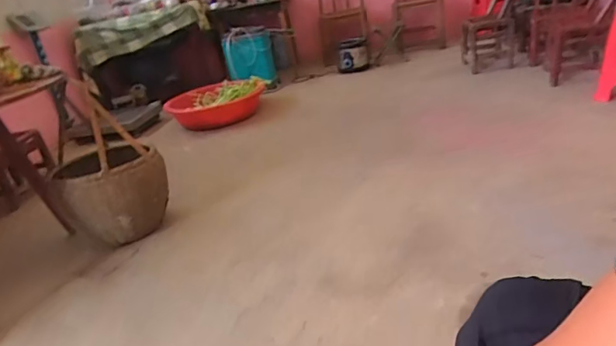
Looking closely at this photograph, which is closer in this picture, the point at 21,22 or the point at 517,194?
the point at 517,194

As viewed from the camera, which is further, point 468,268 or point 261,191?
point 261,191

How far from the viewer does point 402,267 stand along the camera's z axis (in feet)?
3.924

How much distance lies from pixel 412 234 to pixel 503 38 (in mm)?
1630

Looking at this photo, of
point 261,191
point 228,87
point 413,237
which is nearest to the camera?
point 413,237

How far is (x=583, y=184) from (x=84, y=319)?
158.7cm

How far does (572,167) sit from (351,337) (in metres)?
1.059

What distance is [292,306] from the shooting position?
1.128 meters

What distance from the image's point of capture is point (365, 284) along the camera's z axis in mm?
1151

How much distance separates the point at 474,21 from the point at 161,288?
2242 mm

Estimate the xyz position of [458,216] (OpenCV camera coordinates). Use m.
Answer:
(0.502, 0.146, 1.453)

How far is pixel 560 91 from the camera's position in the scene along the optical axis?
81.66 inches

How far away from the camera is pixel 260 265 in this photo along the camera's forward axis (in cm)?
130.6

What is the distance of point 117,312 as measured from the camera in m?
1.235

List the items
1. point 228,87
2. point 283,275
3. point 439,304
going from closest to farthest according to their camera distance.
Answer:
1. point 439,304
2. point 283,275
3. point 228,87

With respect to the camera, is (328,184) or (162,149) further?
(162,149)

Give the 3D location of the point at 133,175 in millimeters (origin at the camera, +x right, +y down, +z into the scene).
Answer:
(-562, 9, 1402)

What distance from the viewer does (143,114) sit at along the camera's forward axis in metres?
2.630

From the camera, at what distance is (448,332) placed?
3.133 feet

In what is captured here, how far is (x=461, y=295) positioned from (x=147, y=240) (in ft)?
3.418

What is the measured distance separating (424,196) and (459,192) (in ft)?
0.417

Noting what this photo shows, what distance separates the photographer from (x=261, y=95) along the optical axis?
9.193ft

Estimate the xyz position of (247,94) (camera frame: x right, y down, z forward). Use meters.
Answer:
(-0.355, -0.466, 2.580)
